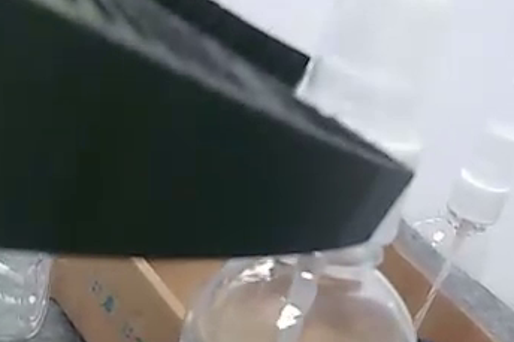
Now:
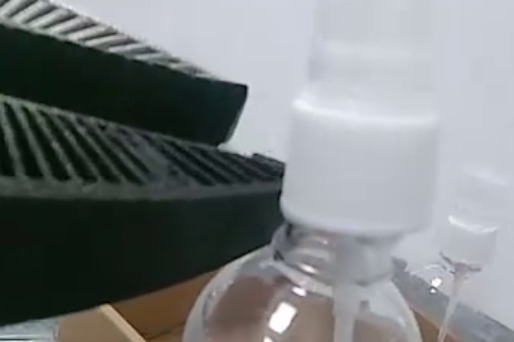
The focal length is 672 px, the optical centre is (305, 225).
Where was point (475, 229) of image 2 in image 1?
[488, 189]
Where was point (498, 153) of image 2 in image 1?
[511, 116]
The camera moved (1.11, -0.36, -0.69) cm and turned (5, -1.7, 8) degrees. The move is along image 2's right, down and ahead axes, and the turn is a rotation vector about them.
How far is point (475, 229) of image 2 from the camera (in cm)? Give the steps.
Same point in image 1: (488, 189)
Lens distortion: small
With the camera's turn undone = (488, 189) rotated by (-5, 1.7, -8) degrees = (506, 221)
Shift in x = 506 - 475 = 31 px
Pixels from centre = 506 - 305 = 201 px
Depth = (focal length * move right - pixels from centre * move ahead) / shift = (672 * 1.11 - 201 * (-0.69)) / 31 = (745.92 - (-138.69)) / 31 = 884.61 / 31 = 28.5 cm
